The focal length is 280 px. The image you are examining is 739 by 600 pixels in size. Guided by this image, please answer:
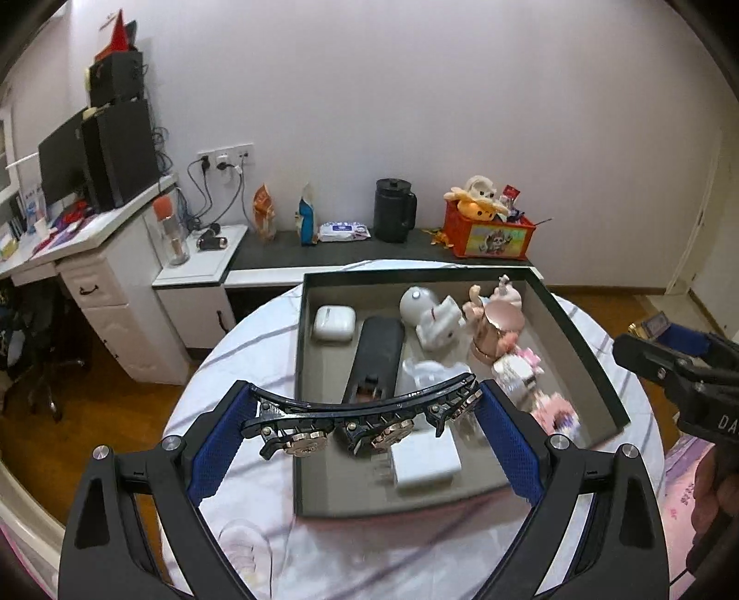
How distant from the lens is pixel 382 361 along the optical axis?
0.852 ft

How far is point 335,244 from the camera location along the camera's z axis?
3.443 ft

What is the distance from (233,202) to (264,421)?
3.817ft

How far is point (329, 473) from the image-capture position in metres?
0.191

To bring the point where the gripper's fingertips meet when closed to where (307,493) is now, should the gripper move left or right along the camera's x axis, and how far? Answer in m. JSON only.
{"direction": "left", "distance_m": 0.041}

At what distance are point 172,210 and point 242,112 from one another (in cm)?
43.9

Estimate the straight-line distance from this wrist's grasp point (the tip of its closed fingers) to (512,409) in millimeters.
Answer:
70

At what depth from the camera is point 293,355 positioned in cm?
28.2

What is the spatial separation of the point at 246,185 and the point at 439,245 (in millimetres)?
805

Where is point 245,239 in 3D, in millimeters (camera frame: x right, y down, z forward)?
(-475, -259, 1070)

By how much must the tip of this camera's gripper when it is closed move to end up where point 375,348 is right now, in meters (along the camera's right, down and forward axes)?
(0.013, 0.008, 0.141)

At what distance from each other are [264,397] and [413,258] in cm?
94.5

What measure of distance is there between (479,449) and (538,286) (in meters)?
0.208

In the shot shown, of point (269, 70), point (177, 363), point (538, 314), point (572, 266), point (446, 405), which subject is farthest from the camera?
point (572, 266)

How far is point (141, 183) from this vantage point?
0.731 meters

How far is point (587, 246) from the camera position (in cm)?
127.3

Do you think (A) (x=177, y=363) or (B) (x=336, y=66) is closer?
(B) (x=336, y=66)

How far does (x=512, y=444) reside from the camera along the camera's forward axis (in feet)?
0.243

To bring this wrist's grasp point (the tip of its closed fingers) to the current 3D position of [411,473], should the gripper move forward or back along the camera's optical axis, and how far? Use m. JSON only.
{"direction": "forward", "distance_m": 0.042}

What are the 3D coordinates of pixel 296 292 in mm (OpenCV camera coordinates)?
(-85, -14, 360)

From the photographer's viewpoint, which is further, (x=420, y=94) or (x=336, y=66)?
(x=420, y=94)

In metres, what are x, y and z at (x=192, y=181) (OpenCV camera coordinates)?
(-0.704, -0.503, 0.944)

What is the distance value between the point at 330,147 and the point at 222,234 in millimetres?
551

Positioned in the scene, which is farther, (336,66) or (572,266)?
(572,266)

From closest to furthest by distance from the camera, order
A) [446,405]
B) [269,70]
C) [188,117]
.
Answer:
[446,405], [269,70], [188,117]

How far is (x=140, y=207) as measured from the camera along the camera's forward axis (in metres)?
0.712

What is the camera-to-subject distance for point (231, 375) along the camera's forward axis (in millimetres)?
257
